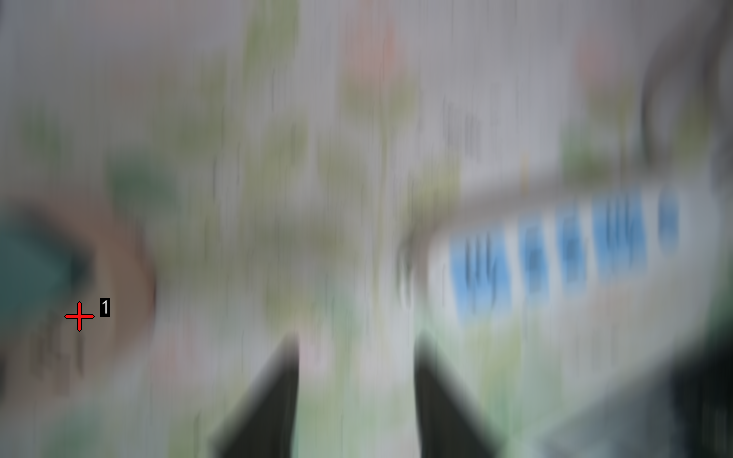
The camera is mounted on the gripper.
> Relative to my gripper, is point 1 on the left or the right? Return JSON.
{"answer": "left"}
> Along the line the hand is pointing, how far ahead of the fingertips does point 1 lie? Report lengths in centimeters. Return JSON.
{"answer_cm": 3.1}
